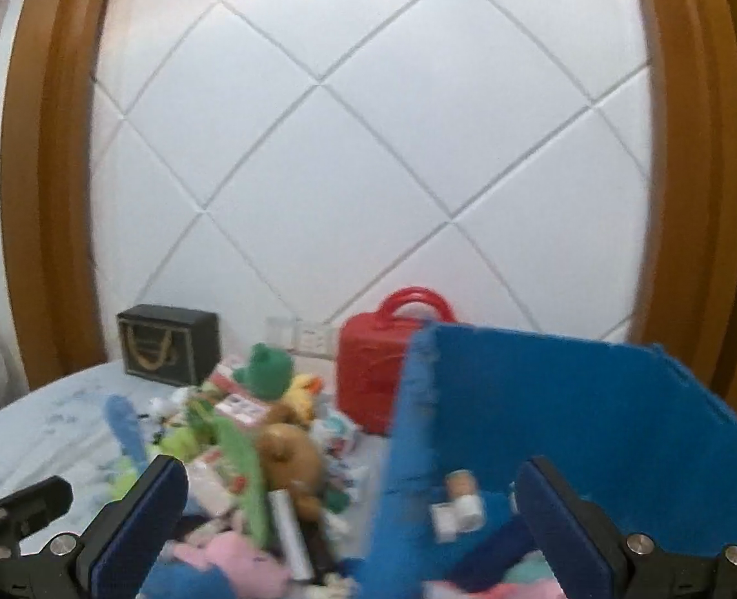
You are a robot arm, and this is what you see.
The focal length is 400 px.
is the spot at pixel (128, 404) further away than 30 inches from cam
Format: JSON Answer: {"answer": false}
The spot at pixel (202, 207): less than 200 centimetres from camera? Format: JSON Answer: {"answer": true}
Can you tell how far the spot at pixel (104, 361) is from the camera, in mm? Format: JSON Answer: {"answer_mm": 1066}
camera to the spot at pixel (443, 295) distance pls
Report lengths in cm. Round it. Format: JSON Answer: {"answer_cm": 83}
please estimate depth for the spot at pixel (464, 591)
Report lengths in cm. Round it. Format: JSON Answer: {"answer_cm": 33}
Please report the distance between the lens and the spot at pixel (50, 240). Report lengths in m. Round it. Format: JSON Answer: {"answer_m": 0.88}
